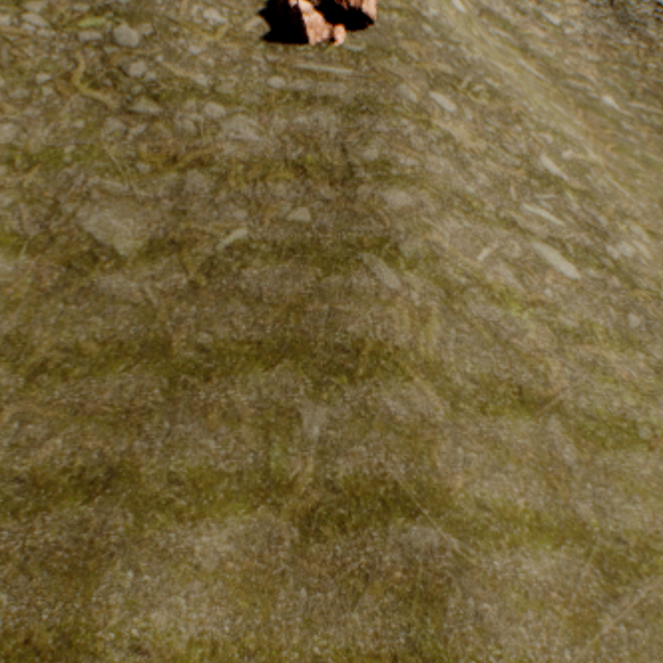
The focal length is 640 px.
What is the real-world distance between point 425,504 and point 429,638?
2.49 m

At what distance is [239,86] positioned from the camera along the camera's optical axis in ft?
66.7

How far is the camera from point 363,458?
40.7 ft

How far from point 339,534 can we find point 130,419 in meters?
4.85

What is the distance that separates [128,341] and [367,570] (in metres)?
7.23

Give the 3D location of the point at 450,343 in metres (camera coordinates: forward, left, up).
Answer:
(14.71, -2.77, -0.35)

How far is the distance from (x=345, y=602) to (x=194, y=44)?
1779 centimetres

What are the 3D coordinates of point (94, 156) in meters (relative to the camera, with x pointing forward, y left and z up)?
(18.05, 6.35, 4.58)

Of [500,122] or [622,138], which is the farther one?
[622,138]

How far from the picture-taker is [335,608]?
10650mm

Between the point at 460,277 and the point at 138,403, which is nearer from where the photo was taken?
the point at 138,403

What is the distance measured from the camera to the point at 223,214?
16.8 metres

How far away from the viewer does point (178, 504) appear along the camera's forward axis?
11.6 metres

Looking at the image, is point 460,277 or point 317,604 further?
point 460,277

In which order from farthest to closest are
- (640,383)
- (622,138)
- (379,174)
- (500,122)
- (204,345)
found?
(622,138) > (500,122) > (379,174) > (640,383) > (204,345)

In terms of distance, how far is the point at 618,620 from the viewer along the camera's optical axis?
11258mm

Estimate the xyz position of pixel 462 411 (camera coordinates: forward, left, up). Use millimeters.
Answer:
(13632, -2859, -1778)

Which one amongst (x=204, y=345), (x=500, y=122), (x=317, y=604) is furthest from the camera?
(x=500, y=122)

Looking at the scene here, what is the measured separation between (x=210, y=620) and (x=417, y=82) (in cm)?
1758

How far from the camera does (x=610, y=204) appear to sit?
71.3 ft

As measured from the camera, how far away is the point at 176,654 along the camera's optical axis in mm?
9842

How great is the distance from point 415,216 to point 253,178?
4.41 m

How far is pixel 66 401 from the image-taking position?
13215 millimetres
